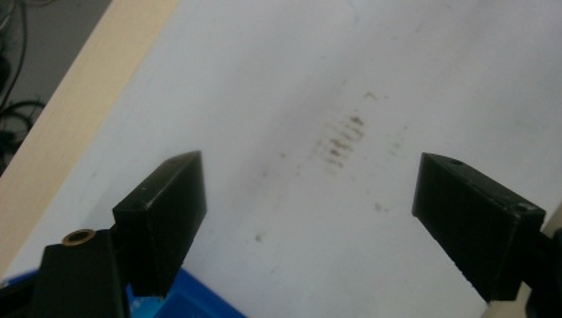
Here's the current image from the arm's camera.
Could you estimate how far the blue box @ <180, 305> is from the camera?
Measured from the camera, the blue box @ <180, 305> is 12.9 inches away.

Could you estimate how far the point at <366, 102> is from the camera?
Measured from the camera, the point at <366, 102> is 13.2 inches away.

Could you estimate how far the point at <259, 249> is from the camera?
Measured from the camera, the point at <259, 249> is 13.5 inches away.

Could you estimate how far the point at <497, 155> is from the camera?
Measured from the camera, the point at <497, 155> is 12.7 inches away.

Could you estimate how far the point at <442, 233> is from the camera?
Measured from the camera, the point at <442, 233> is 3.5 inches away.

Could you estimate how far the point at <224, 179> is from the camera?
Measured from the camera, the point at <224, 179> is 13.7 inches away.

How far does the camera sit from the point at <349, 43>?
The range from the camera to the point at <349, 43> is 13.3 inches.

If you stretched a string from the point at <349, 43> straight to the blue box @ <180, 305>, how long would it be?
Straight-line distance, the point at <349, 43> to the blue box @ <180, 305>: 14.2 inches.

